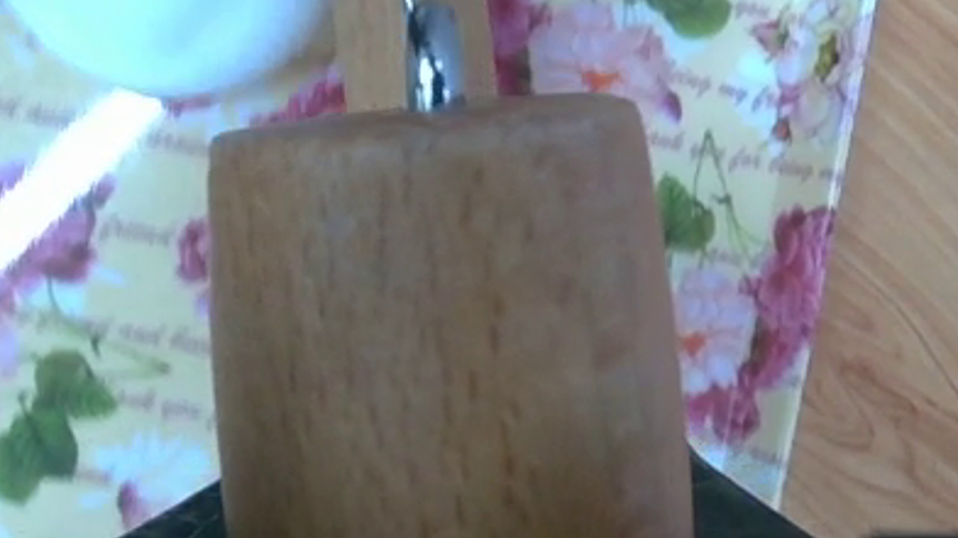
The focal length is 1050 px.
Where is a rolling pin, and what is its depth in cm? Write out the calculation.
Pixel: (446, 370)
Edge pixels: (219, 418), (680, 380)
Apparent size = sqrt((680 - 219)**2 + (418 - 380)**2) = 463 px
Physical size ~ 3.5 cm
Depth = focal length * physical size / apparent size = 1050 * 3.5 / 463 = 7.9 cm
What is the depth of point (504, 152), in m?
0.07
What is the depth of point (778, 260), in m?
0.25
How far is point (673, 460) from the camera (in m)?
0.08
